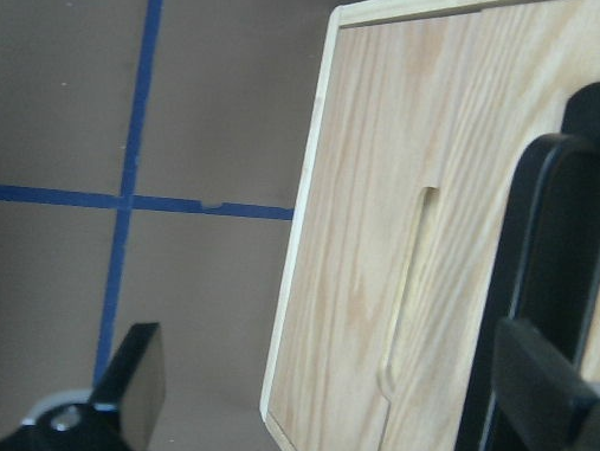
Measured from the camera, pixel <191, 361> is 43.1 centimetres away.
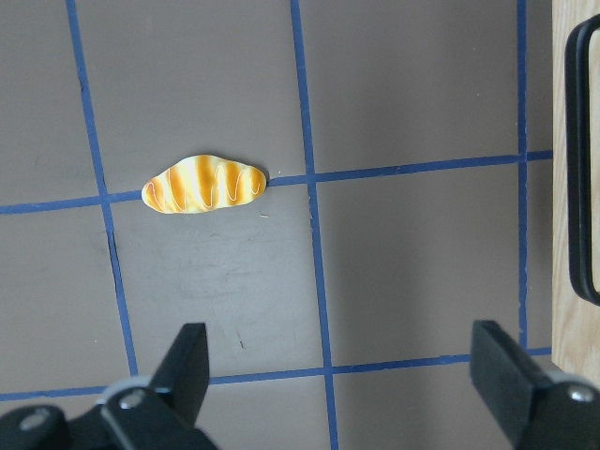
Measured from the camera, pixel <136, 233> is 50.6 centimetres away.
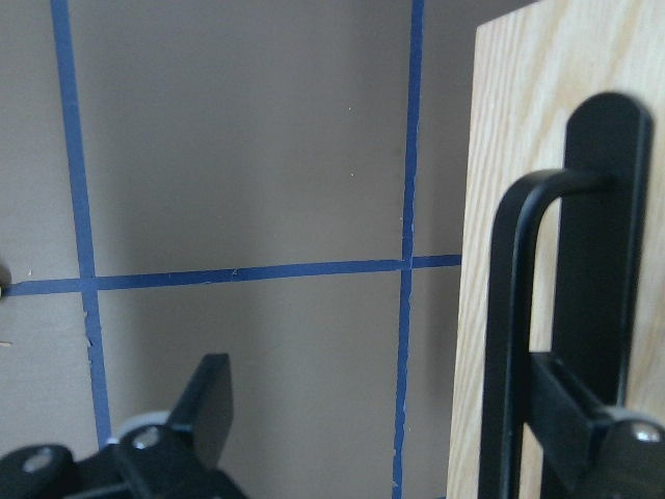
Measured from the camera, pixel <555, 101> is 16.9 centimetres away.
